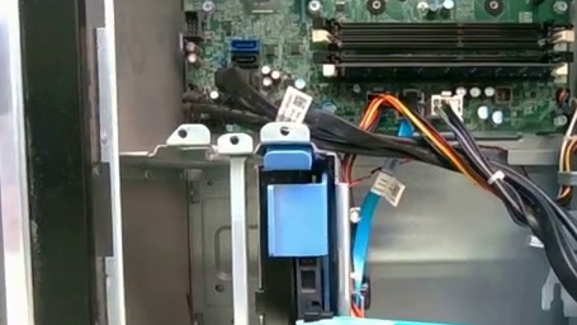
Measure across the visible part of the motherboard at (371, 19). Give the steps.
Real size ≈ 24.2 cm
Endpoints: (185, 19), (568, 19)
Size in the image = 568 − 185 = 383 px
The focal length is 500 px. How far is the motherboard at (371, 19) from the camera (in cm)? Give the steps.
Distance = focal length × real size ÷ size in the image = 500 × 24.2 ÷ 383 = 31.6 cm
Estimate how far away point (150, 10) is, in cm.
25.6
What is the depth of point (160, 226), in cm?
27.5
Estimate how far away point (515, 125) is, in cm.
32.6
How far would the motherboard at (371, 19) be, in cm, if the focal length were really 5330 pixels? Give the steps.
Distance = focal length × real size ÷ size in the image = 5330 × 24.2 ÷ 383 = 336.8 cm
